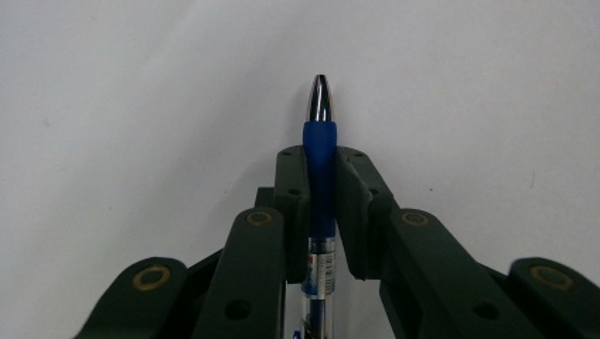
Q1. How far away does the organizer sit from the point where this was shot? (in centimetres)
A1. I don't see the organizer anywhere in the frame.

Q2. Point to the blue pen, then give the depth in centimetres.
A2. column 320, row 151, 9.6 centimeters

